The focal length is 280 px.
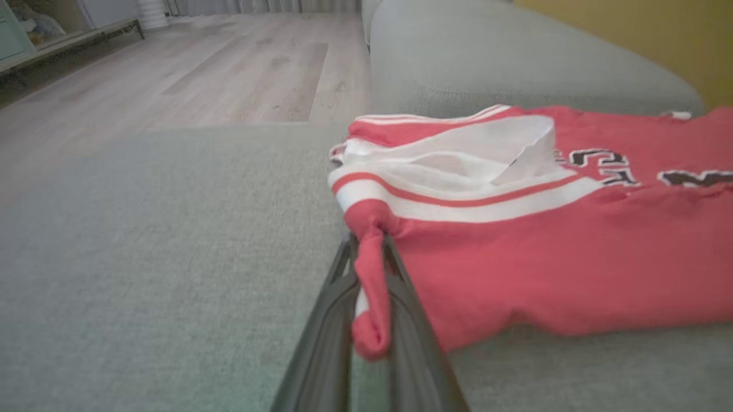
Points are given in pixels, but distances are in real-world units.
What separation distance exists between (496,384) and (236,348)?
96 mm

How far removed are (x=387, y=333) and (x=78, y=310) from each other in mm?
147

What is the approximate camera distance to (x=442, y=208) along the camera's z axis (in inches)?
5.10

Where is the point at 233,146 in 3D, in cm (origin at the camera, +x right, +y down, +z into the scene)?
(-11.1, -6.1, 23.3)

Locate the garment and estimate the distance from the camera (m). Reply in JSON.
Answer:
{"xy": [369, 285], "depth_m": 0.074}

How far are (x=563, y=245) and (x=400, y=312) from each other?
0.329 ft

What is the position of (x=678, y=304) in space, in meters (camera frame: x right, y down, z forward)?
(0.125, 0.034, 0.105)

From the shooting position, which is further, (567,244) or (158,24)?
(158,24)

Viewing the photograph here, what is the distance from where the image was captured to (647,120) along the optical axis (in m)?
0.270

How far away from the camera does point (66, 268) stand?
0.139 m

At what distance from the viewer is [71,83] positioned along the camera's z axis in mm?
1391

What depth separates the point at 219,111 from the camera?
1.117 metres

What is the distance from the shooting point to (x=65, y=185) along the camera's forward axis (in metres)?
0.205

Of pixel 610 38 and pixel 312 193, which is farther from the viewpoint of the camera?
pixel 610 38

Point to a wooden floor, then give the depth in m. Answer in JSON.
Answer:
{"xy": [189, 74], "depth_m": 1.442}

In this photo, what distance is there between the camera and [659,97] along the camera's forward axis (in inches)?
16.80

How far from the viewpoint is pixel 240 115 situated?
3.568 feet

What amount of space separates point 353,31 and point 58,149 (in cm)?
201.1

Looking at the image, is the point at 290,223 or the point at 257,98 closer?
the point at 290,223
